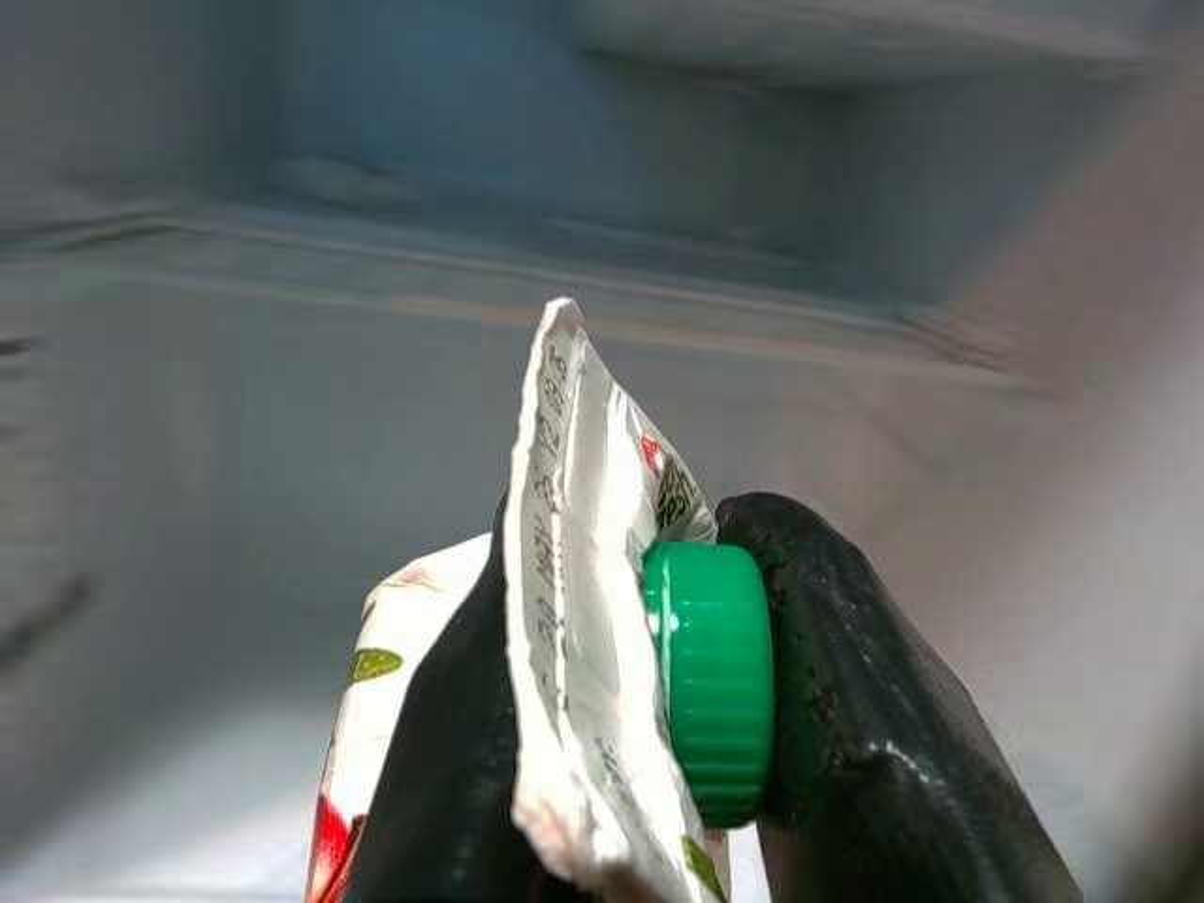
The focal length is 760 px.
The length of the green screw cap is what? Write numbers in words.

Twenty-six millimetres

Give your best guess for how wide the green screw cap is. Write numbers in words.

Ten millimetres

